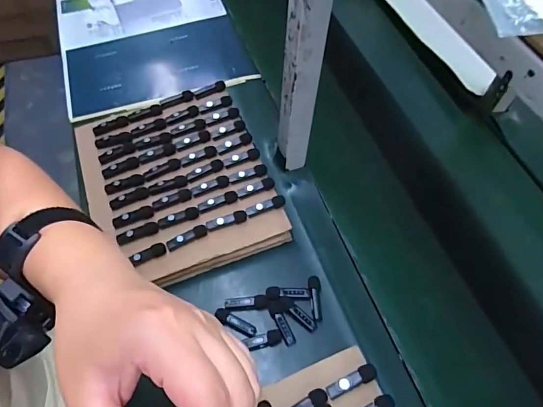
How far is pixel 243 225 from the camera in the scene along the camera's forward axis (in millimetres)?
621

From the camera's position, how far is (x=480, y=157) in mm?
713

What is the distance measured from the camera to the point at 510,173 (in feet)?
2.256

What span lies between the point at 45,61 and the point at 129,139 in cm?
154.6

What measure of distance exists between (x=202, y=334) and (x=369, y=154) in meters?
0.603

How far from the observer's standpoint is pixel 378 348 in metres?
0.583

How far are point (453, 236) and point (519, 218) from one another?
4.34 inches

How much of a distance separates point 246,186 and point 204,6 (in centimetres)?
60.1

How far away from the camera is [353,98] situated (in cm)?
84.4

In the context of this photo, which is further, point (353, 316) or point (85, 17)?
point (85, 17)

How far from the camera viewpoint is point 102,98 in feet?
2.779

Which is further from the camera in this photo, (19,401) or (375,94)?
(375,94)

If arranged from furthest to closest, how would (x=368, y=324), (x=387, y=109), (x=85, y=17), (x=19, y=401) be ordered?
(x=85, y=17), (x=387, y=109), (x=368, y=324), (x=19, y=401)

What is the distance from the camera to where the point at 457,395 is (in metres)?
0.527

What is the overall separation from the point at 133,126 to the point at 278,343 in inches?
18.19

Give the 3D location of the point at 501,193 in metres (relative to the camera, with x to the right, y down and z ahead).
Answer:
(0.405, -0.017, 0.698)

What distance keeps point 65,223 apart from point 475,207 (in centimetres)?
68.7

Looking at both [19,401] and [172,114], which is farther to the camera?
[172,114]

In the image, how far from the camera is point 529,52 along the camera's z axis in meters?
0.248

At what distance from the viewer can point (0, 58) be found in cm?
189.2

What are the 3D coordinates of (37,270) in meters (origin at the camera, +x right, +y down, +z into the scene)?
(-0.147, 0.042, 0.244)

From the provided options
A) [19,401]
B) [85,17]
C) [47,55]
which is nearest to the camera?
[19,401]

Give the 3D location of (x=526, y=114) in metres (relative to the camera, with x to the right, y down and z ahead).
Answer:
(0.533, -0.185, 0.831)
